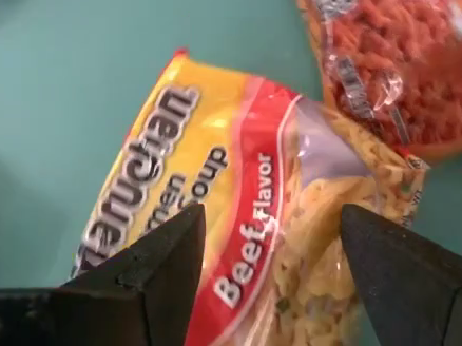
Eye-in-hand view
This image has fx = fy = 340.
Question: fingers -> the yellow-and-red Beef Flavor packet located at x=218, y=177: lateral, vertical, depth? Roughly is fine.
Answer: 17 millimeters to the left / 16 millimeters up / 4 millimeters back

Question: How much should the claw move across and up or down to aim at the red-orange Spicy Chicken packet located at x=430, y=61?
1. 45 millimeters to the left / 48 millimeters up
2. 45 millimeters to the right / 48 millimeters down
3. 45 millimeters to the right / 48 millimeters up
4. 45 millimeters to the left / 48 millimeters down
Answer: 3

Question: How far in the gripper's pointing direction does the red-orange Spicy Chicken packet located at x=430, y=61 lie beyond the fingertips? Roughly is fine.
Answer: 7 millimeters

